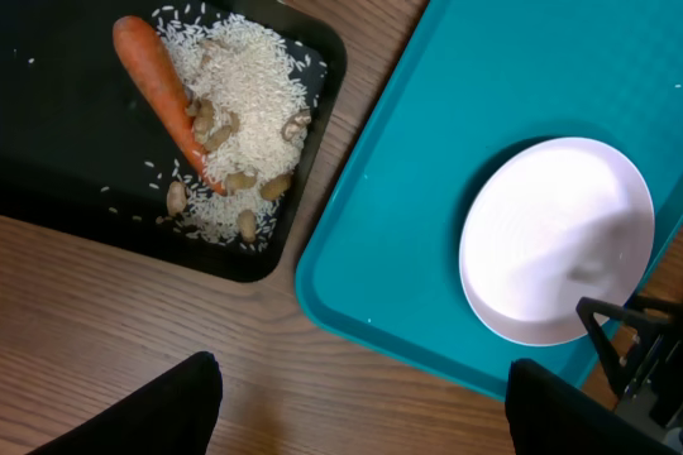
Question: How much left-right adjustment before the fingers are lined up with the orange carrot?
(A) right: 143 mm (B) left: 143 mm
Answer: (B)

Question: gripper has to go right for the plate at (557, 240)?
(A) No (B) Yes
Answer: (B)

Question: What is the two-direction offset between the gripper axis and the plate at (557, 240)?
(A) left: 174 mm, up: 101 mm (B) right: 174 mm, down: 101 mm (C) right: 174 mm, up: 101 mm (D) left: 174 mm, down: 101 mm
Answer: (B)

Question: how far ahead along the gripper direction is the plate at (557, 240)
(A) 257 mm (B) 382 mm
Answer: (A)

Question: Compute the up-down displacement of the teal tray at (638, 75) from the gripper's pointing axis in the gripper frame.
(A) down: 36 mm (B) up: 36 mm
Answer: (B)

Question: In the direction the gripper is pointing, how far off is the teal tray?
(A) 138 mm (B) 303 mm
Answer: (B)

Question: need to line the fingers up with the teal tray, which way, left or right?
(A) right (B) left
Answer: (A)

